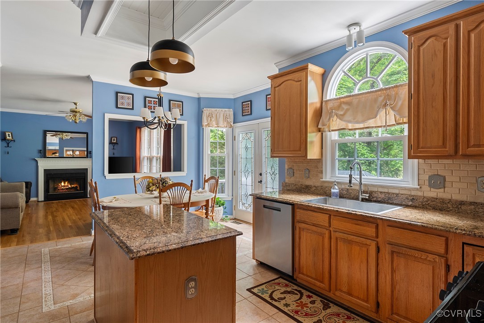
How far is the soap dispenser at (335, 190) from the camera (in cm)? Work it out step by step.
Edges: (334, 180), (335, 198)
Real size: about 19.0 cm
Size in the image = sqrt((335 - 334)^2 + (198 - 180)^2) = 18 px
Focal length: about 260 px
Distance = focal length * real size / size in the image = 260 * 19.0 / 18 = 274.4 cm
